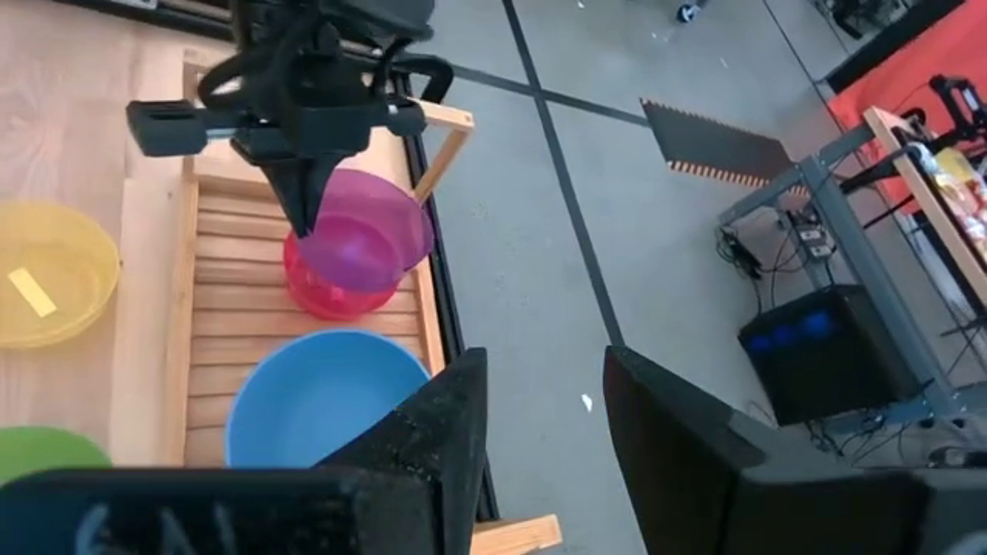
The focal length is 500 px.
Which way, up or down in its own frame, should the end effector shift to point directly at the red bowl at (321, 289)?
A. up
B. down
B
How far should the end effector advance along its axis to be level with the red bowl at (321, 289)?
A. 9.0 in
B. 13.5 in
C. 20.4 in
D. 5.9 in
B
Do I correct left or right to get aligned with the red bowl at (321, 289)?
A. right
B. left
B
